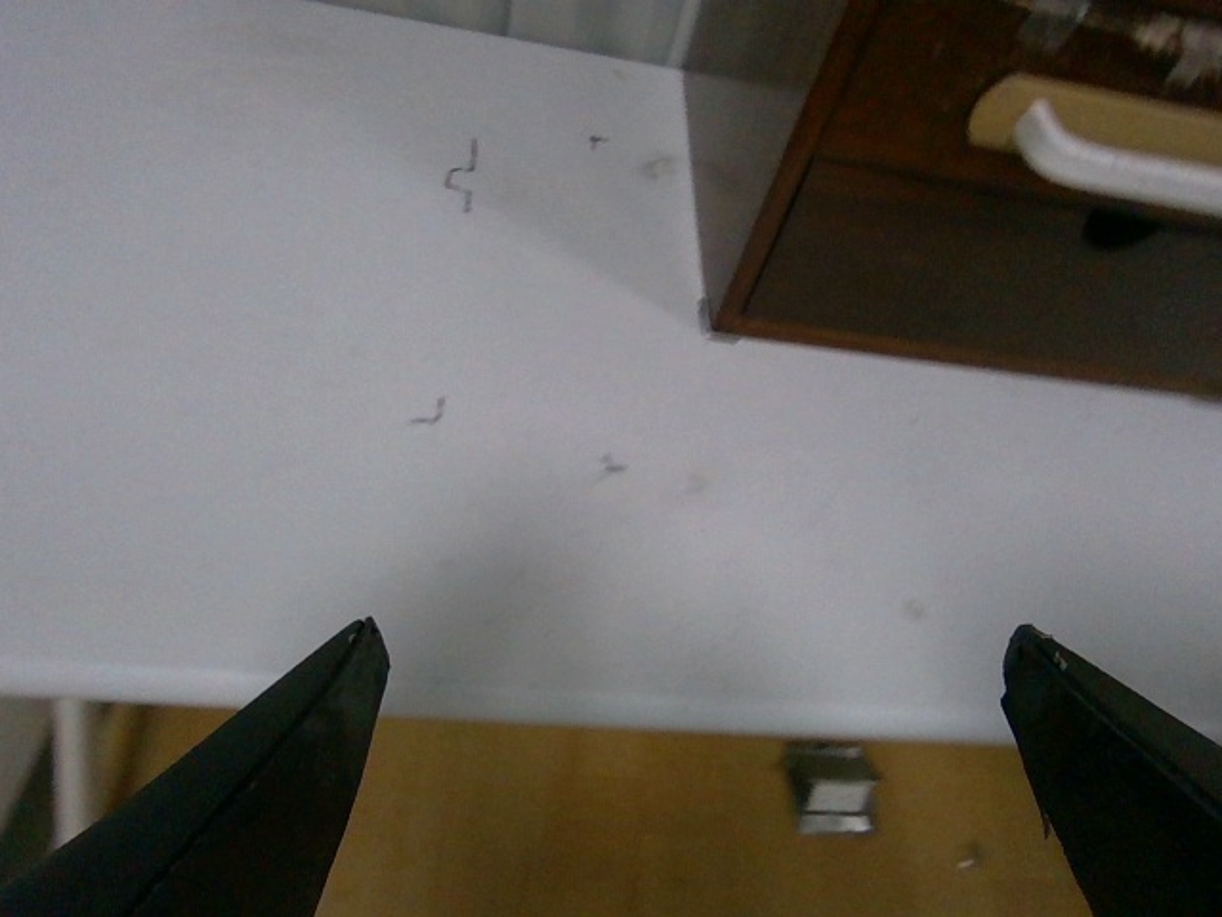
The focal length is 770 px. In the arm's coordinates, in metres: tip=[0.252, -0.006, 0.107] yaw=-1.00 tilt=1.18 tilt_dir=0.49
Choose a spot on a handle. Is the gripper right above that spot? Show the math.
Handle: pixel (1117, 157)
Going straight down, the gripper lands at: (525, 871)
Gap right in the picture: about 0.196 m
Gap up in the picture: about 0.229 m
Picture right, in the arm's axes = (cos(yaw), sin(yaw)) = (cos(-1.00), sin(-1.00)) = (0.540, -0.841)
Picture up, in the arm's axes = (-sin(yaw), cos(yaw)) = (0.841, 0.540)
Move = gap right * picture right + gap up * picture up = 0.196 * (0.540, -0.841) + 0.229 * (0.841, 0.540) = (0.298, -0.041) m
Goal = tip + move = (0.252, -0.006) + (0.298, -0.041) = (0.550, -0.047) m
Length of the move = sqrt(0.298^2 + (-0.041)^2) = 0.301 m
Lined up (within 0.02 m)? 0.301 >= 0.02, so no
